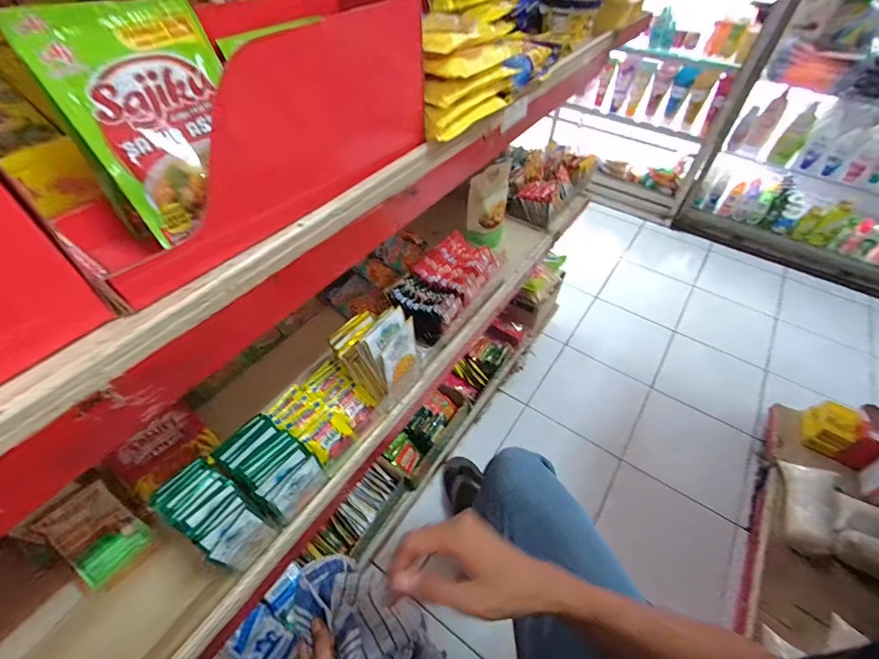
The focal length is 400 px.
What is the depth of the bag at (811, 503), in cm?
92.9
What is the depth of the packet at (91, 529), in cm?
51.6
